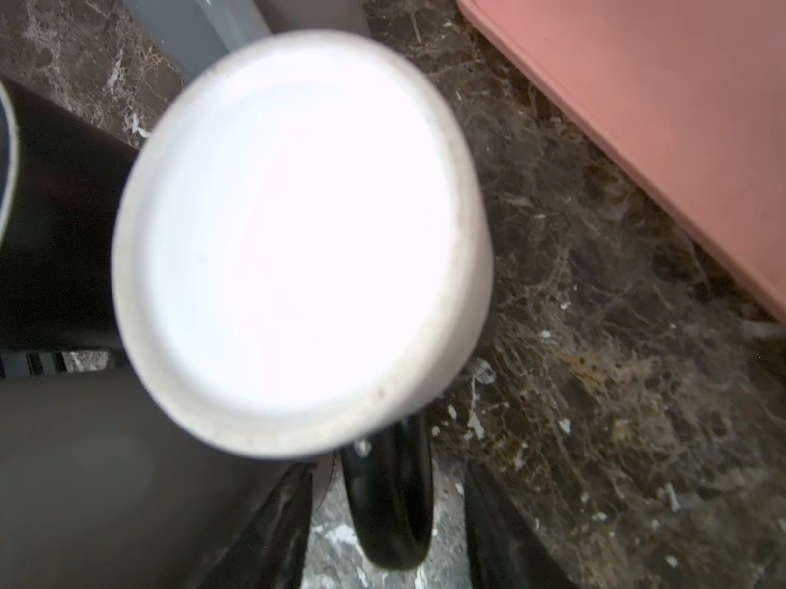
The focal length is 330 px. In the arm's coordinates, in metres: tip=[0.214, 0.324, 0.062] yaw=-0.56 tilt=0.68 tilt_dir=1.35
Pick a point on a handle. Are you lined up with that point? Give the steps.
Handle: pixel (388, 461)
Where the gripper would land if it went straight down: (382, 479)
Gap right in the picture ≈ 0.005 m
Gap up in the picture ≈ 0.009 m
Picture right, in the arm's axes = (cos(yaw), sin(yaw)) = (cos(-0.56), sin(-0.56)) = (0.847, -0.531)
Picture up, in the arm's axes = (-sin(yaw), cos(yaw)) = (0.531, 0.847)
Move = gap right * picture right + gap up * picture up = 0.005 * (0.847, -0.531) + 0.009 * (0.531, 0.847) = (0.009, 0.005) m
Goal = tip + move = (0.214, 0.324) + (0.009, 0.005) = (0.223, 0.329) m
Length of the move = sqrt(0.009^2 + 0.005^2) = 0.010 m
Lined up (within 0.02 m)? 0.010 < 0.02, so yes
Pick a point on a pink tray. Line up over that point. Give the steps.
Pink tray: pixel (712, 93)
Where the gripper would land if it went straight down: (382, 479)
Gap right in the picture ≈ 0.122 m
Gap up in the picture ≈ 0.126 m
Picture right, in the arm's axes = (cos(yaw), sin(yaw)) = (cos(-0.56), sin(-0.56)) = (0.847, -0.531)
Picture up, in the arm's axes = (-sin(yaw), cos(yaw)) = (0.531, 0.847)
Move = gap right * picture right + gap up * picture up = 0.122 * (0.847, -0.531) + 0.126 * (0.531, 0.847) = (0.170, 0.042) m
Goal = tip + move = (0.214, 0.324) + (0.170, 0.042) = (0.384, 0.366) m
Length of the move = sqrt(0.170^2 + 0.042^2) = 0.175 m
Lined up already (within 0.02 m)? 0.175 >= 0.02, so no
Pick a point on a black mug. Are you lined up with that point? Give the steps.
Black mug: pixel (21, 174)
Where the gripper would land if it went straight down: (382, 479)
Gap right in the picture ≈ -0.081 m
Gap up in the picture ≈ 0.075 m
Picture right, in the arm's axes = (cos(yaw), sin(yaw)) = (cos(-0.56), sin(-0.56)) = (0.847, -0.531)
Picture up, in the arm's axes = (-sin(yaw), cos(yaw)) = (0.531, 0.847)
Move = gap right * picture right + gap up * picture up = -0.081 * (0.847, -0.531) + 0.075 * (0.531, 0.847) = (-0.029, 0.107) m
Goal = tip + move = (0.214, 0.324) + (-0.029, 0.107) = (0.185, 0.431) m
Length of the move = sqrt((-0.029)^2 + 0.107^2) = 0.111 m
Lined up (within 0.02 m)? 0.111 >= 0.02, so no
